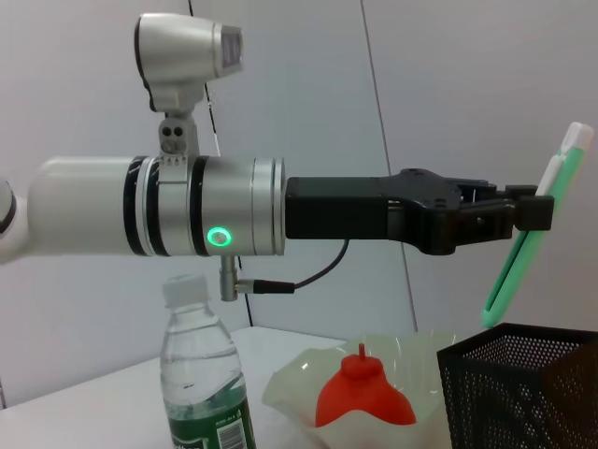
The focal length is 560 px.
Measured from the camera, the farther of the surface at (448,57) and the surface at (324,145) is the surface at (324,145).
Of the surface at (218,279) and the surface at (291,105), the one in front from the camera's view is the surface at (291,105).
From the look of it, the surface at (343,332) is 832 mm from the camera.
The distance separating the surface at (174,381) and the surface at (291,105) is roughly 513 mm.
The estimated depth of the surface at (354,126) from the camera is 731 mm.
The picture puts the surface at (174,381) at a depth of 405 mm.
